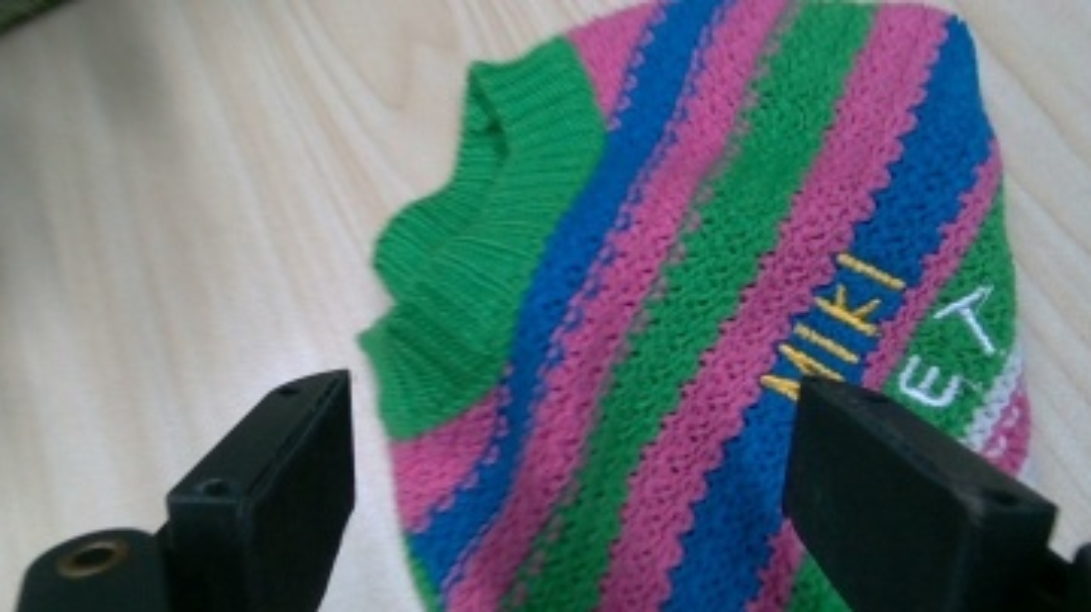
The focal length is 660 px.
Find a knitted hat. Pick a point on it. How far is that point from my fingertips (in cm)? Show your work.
Where the fingertips would meet: pixel (556, 414), depth: about 11.2 cm
Knitted hat: pixel (713, 349), depth: about 12.7 cm
Forward = object depth - fingertip depth = 12.7 - 11.2 = 1.5 cm
Right of the fingertips: about 3.1 cm
Down from the fingertips: about -1.1 cm
Distance = sqrt(forward^2 + right^2 + down^2) = sqrt(1.5^2 + 3.1^2 + (-1.1)^2) = 3.6 cm
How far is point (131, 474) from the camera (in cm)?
17.0
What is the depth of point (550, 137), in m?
0.150
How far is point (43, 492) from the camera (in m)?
0.174
